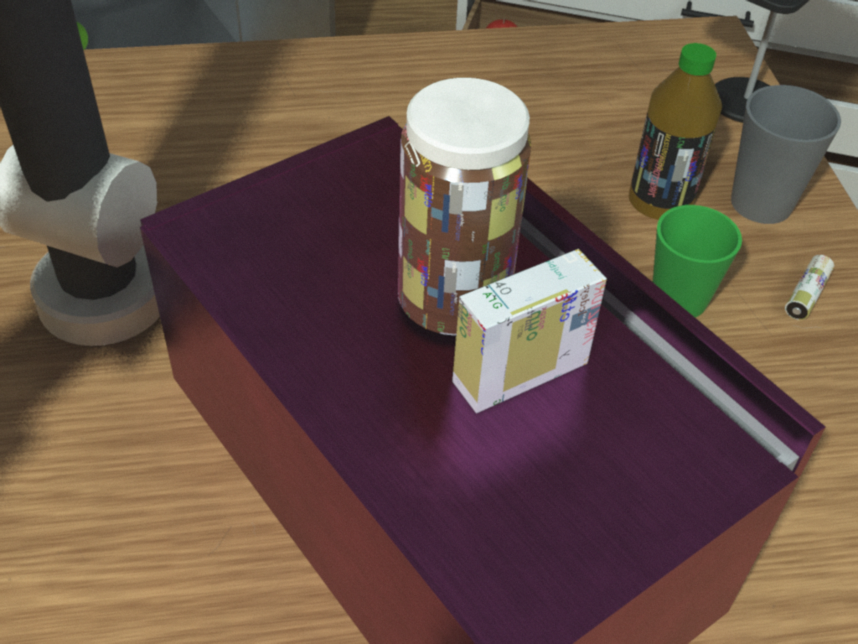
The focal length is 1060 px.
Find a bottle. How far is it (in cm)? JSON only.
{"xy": [677, 135], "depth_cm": 94.2}
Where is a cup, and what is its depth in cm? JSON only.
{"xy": [777, 158], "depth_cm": 94.9}
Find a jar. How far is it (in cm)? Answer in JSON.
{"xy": [459, 195], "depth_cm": 59.0}
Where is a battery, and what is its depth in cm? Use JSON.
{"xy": [809, 287], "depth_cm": 93.2}
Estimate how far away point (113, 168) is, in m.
0.798
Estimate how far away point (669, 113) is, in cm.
93.3
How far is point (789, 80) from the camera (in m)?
1.794
